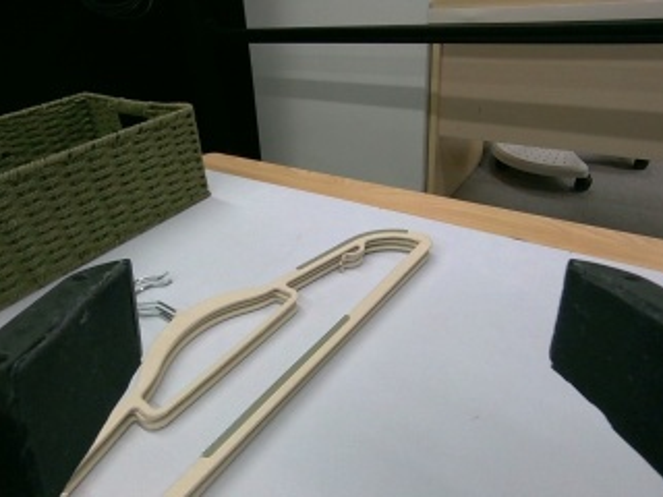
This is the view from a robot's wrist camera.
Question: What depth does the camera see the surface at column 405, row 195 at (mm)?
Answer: About 594 mm from the camera.

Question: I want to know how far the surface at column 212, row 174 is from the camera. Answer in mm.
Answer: Somewhere near 659 mm.

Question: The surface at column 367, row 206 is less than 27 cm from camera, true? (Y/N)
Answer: N

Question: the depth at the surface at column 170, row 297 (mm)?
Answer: It's roughly 412 mm from the lens.

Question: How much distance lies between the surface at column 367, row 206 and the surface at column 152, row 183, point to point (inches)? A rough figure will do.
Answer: Roughly 10 in.

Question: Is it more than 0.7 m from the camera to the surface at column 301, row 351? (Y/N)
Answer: N

